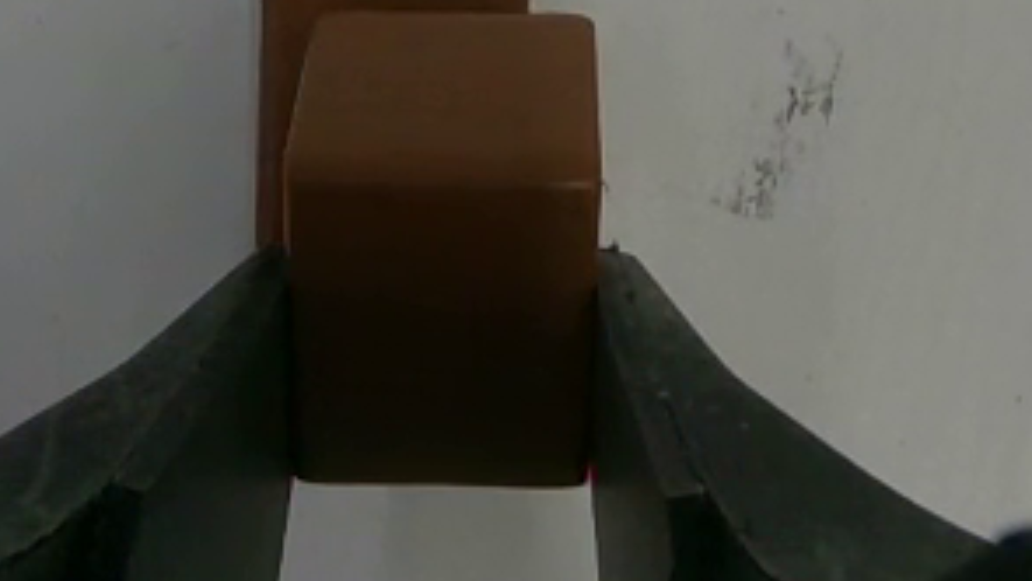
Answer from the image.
the brown block at x=446, y=131_width: 28 millimetres
length of the brown block at x=446, y=131: 48 millimetres
